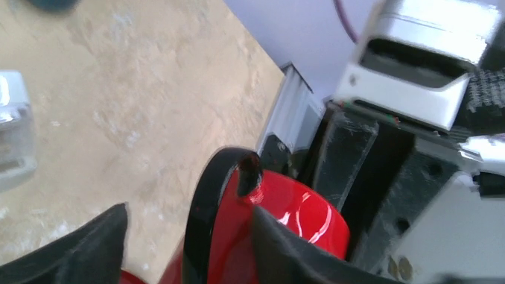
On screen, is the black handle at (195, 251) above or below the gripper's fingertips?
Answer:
Below
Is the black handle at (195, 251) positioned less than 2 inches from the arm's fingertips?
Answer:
Yes
